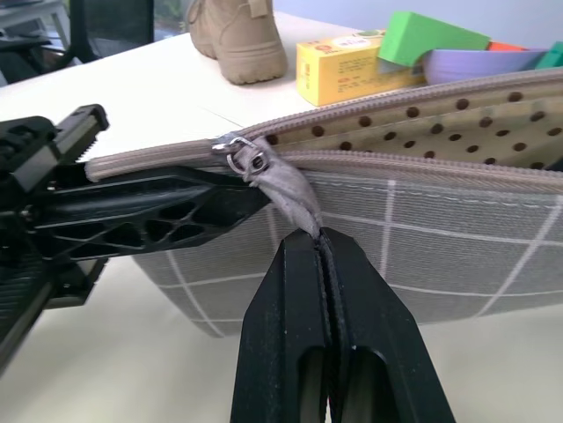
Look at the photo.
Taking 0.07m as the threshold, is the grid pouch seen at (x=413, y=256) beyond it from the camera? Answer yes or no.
Yes
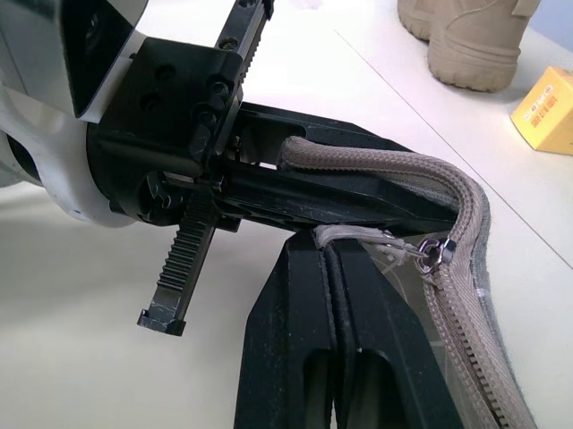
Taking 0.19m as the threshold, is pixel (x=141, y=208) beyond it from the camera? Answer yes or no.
No
